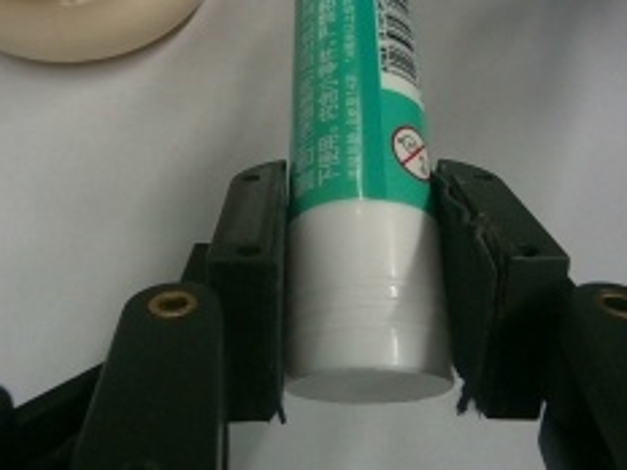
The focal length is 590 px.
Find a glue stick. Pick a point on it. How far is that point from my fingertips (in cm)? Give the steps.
Where the fingertips would meet: at (355, 231), depth ~ 11.4 cm
Glue stick: at (366, 330), depth ~ 7.1 cm
Forward = object depth - fingertip depth = 7.1 - 11.4 = -4.3 cm
Right of the fingertips ~ -0.2 cm
Down from the fingertips ~ 0.9 cm
Straight-line distance = sqrt(forward**2 + right**2 + down**2) = sqrt((-4.3)**2 + (-0.2)**2 + 0.9**2) = 4.4 cm
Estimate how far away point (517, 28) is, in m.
0.23
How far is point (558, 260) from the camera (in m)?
0.07
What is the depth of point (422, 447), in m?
0.16
